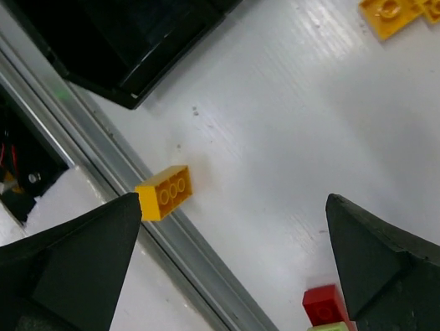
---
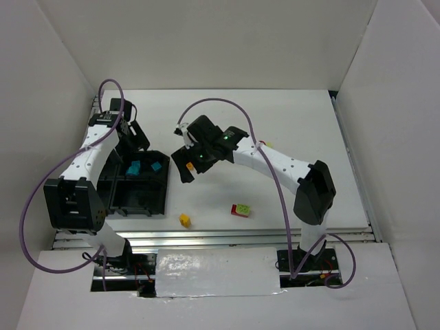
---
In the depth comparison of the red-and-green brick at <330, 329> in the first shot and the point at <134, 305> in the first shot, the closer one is the red-and-green brick at <330, 329> in the first shot.
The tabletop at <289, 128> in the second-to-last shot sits 28.6 centimetres from the camera.
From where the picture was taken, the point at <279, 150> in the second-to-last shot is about 29.5 centimetres away.
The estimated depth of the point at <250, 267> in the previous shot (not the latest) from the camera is 34.1 centimetres.
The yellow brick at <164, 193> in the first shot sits 29.4 centimetres from the camera.
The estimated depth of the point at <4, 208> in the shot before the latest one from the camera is 45.2 centimetres.
